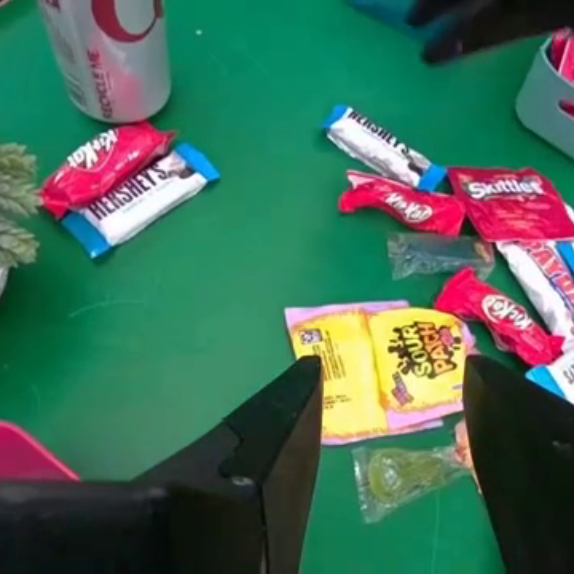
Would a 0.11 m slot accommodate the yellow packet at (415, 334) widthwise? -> Yes.
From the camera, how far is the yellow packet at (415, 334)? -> I'd say 0.304 m.
